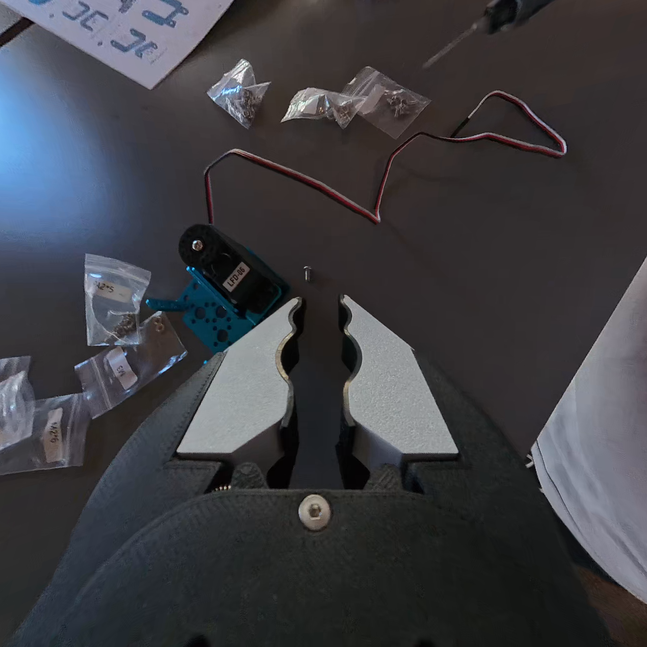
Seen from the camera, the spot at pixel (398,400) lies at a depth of 3 in.
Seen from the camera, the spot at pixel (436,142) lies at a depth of 8 in.
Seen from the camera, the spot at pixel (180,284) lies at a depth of 7 in.
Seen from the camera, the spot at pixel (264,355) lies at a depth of 4 in.
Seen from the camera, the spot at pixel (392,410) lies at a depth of 3 in.
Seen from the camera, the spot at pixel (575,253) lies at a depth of 7 in.
